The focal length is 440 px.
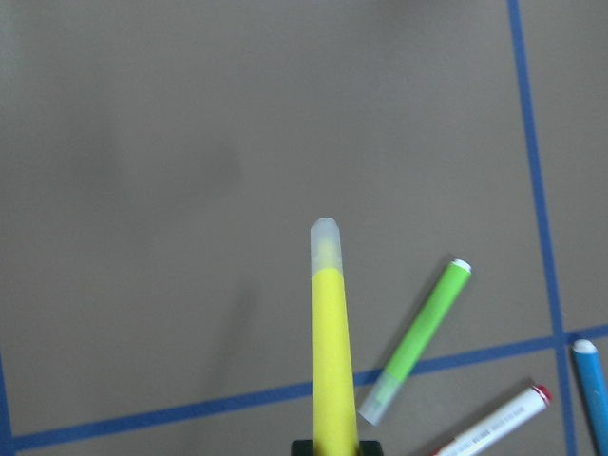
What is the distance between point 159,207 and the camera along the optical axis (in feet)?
1.012

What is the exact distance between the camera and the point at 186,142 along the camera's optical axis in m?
0.312

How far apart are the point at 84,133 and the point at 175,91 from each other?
0.068 metres

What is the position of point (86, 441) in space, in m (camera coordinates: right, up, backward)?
(-0.148, -0.144, -0.300)

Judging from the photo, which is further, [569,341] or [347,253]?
[569,341]

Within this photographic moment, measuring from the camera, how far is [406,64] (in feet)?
1.121

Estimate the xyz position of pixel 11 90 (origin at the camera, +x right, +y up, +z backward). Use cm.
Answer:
(-19.4, 9.2, -29.1)

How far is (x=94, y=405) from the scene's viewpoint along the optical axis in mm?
301

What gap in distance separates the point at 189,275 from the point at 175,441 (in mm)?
117

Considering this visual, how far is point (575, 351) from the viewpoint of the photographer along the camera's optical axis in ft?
1.191

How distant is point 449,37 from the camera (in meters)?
0.348

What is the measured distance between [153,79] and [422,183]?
0.212 m

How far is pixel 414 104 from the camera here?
34.3 centimetres

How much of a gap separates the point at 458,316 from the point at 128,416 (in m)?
0.255

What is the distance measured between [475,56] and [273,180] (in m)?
0.192

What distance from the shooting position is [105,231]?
0.302m

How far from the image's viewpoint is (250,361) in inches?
12.59

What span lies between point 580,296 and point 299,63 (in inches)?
11.81

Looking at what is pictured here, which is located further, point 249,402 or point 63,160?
point 249,402

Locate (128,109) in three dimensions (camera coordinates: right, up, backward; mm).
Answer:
(-121, 83, -305)

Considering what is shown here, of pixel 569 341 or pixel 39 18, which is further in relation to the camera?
pixel 569 341
